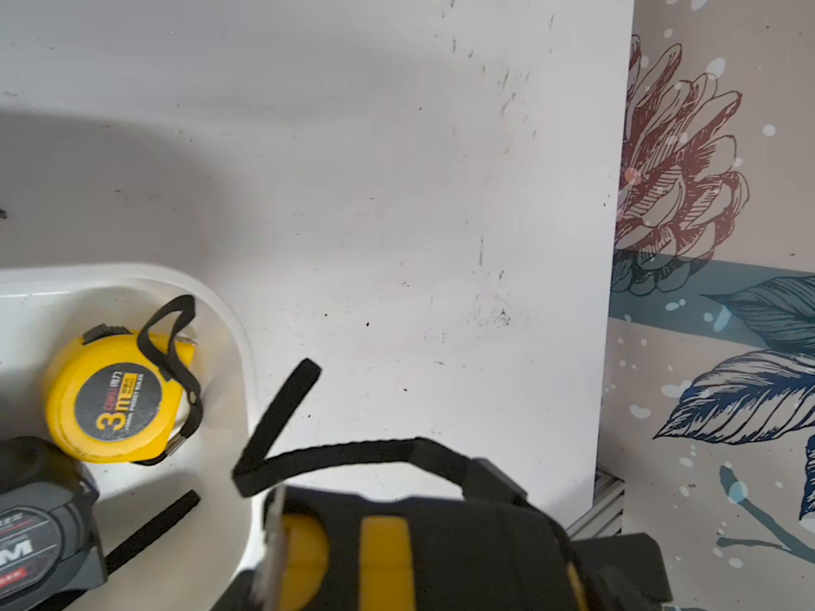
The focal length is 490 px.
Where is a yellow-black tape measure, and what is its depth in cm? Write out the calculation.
Position in the image: (121, 380)
Edge pixels: (117, 326), (128, 462)
Span in the image = √((128 - 117)² + (462 - 326)²) = 136 px
Real span ≈ 6.0 cm
Depth = focal length · real span / span in the image = 490 · 6.0 / 136 = 21.6 cm
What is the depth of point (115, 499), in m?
0.250
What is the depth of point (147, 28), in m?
0.228
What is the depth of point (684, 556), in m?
0.647
